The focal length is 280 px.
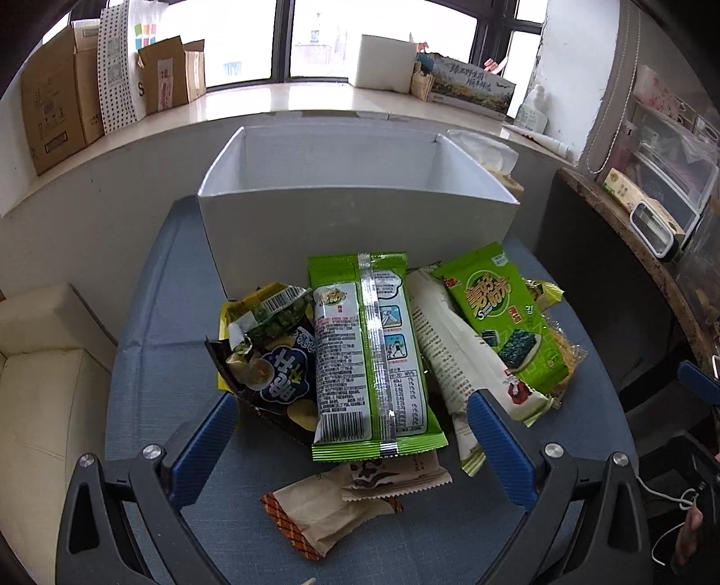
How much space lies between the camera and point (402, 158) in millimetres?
365

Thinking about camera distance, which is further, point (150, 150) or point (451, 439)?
point (150, 150)

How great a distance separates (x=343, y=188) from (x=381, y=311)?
0.314 ft

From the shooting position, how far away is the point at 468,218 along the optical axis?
22.9cm

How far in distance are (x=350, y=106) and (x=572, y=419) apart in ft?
1.791

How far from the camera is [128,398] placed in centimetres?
18.0

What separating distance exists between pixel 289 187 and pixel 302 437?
6.90 inches

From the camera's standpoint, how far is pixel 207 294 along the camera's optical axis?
26.3 centimetres

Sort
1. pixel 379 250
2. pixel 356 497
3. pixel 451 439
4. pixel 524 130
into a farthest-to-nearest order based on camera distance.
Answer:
pixel 524 130
pixel 379 250
pixel 451 439
pixel 356 497

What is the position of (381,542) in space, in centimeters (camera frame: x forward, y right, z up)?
(14.6, 1.9, -16.5)

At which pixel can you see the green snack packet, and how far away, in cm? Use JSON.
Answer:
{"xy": [371, 355], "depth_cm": 17.0}

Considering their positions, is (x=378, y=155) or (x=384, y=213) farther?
(x=378, y=155)

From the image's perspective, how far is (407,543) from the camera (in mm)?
145

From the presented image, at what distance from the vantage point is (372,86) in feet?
1.925

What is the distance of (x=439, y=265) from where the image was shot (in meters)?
0.253

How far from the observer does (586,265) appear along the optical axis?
837 mm

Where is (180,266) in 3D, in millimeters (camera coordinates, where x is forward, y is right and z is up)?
(284, -212, 54)

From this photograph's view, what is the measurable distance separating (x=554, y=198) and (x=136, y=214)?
3.184ft
